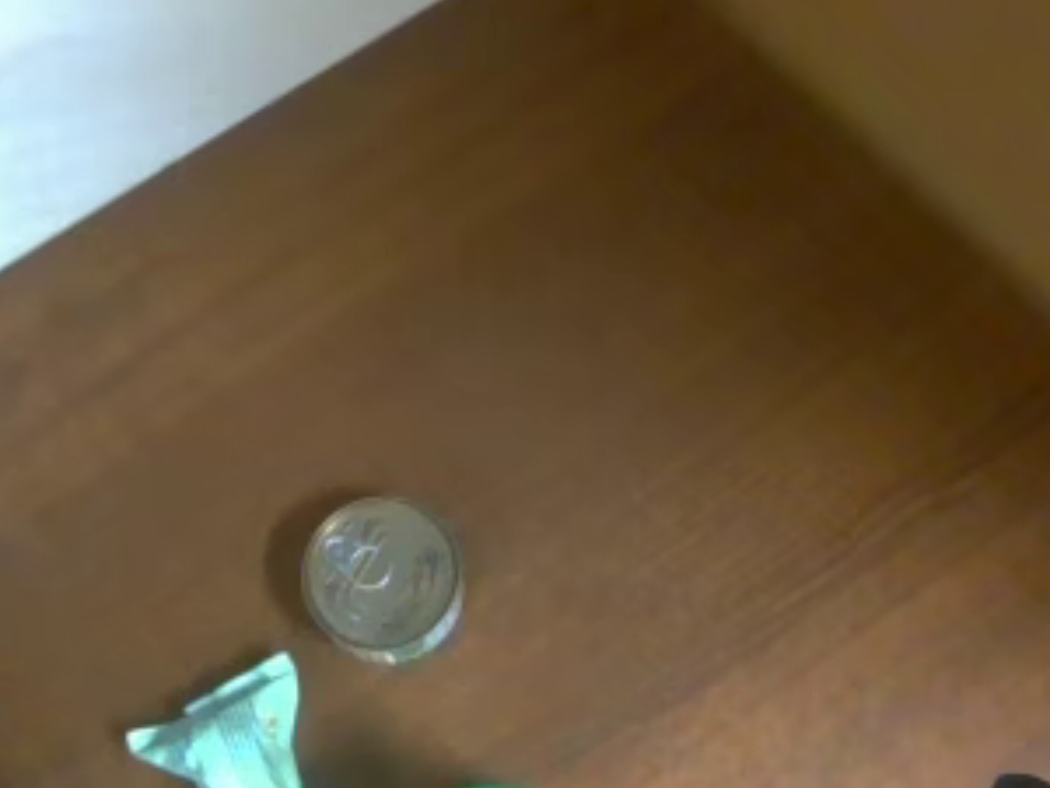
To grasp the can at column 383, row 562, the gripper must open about 7.3 cm.
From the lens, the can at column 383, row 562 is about 54.1 cm away.
